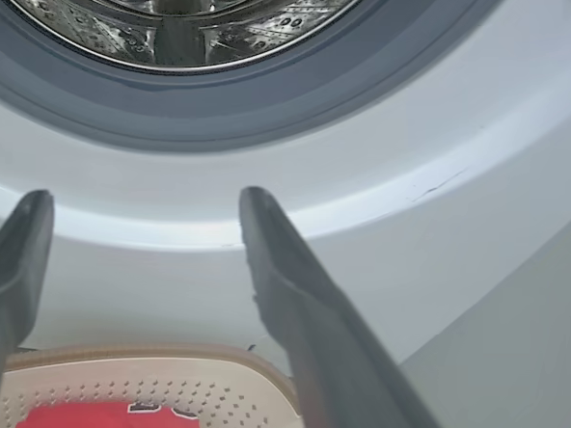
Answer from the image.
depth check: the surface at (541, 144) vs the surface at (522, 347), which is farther the surface at (522, 347)
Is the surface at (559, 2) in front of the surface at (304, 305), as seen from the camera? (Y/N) N
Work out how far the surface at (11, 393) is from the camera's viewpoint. about 350 mm
